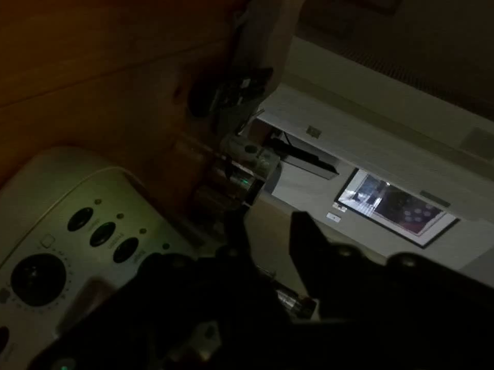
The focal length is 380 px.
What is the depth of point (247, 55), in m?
0.464
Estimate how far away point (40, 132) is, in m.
0.234
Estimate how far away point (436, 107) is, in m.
1.523
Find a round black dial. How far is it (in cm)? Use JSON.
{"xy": [38, 279], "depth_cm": 18.9}
